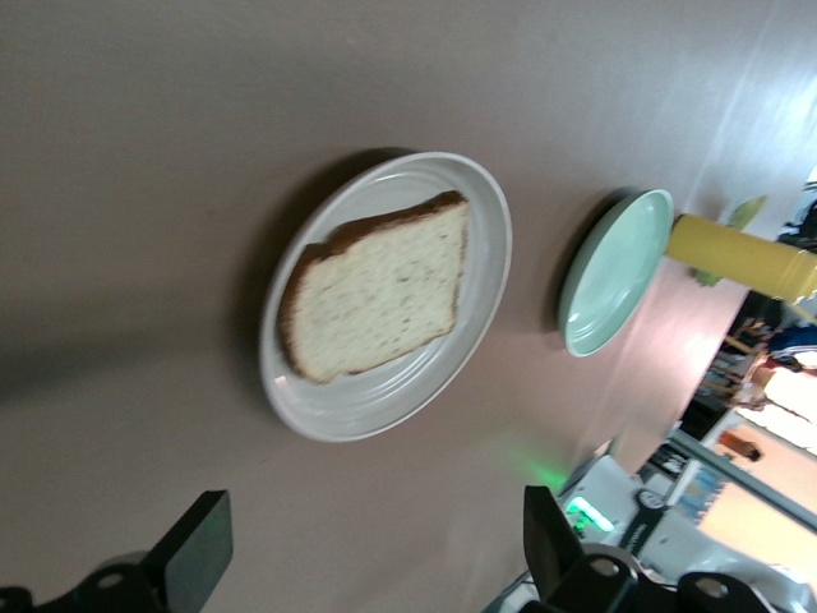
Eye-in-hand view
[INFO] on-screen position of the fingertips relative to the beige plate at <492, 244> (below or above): below
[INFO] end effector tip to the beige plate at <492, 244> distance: 23 cm
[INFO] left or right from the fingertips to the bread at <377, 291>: left
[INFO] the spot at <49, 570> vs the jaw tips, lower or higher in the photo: lower
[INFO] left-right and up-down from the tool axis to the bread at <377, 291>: 1 cm left, 6 cm up
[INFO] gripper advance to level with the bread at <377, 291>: 14 cm
